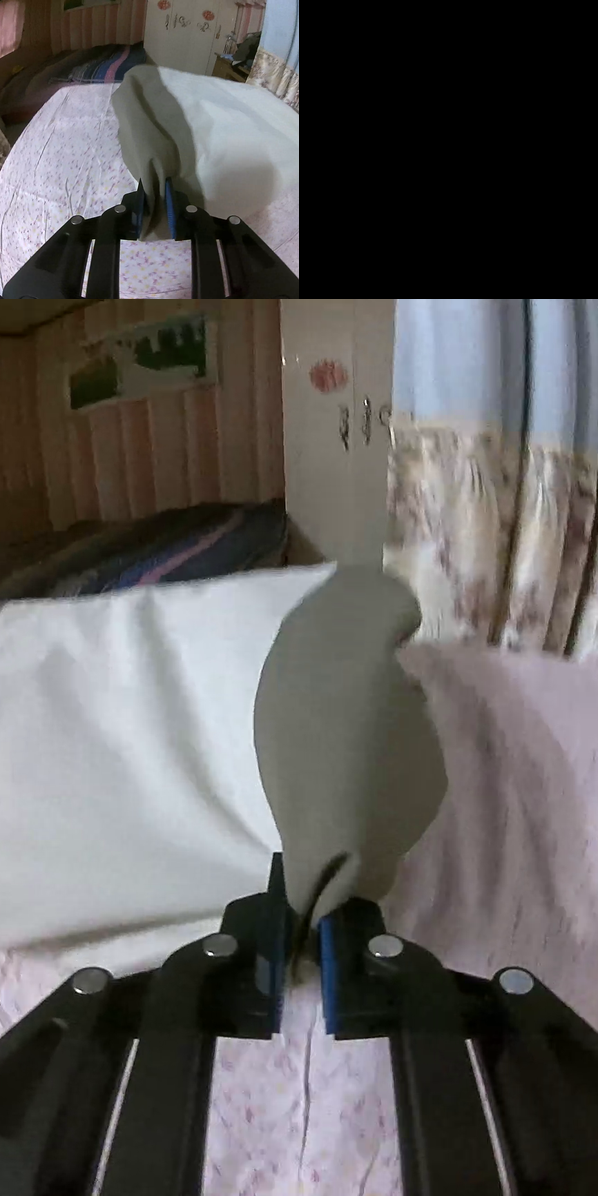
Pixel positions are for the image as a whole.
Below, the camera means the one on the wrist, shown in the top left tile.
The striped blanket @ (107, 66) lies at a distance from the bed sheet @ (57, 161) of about 120.2 centimetres.
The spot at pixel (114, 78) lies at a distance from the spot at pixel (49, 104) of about 84.5 centimetres.
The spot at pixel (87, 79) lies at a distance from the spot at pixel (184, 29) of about 185.3 centimetres.
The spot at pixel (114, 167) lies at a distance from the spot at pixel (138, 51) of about 208.3 centimetres.
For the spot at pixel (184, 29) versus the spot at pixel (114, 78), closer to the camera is the spot at pixel (114, 78).
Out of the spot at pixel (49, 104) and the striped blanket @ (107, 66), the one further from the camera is the striped blanket @ (107, 66).
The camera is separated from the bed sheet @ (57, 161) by 20.3 centimetres.
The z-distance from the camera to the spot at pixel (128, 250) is 13.2 centimetres.
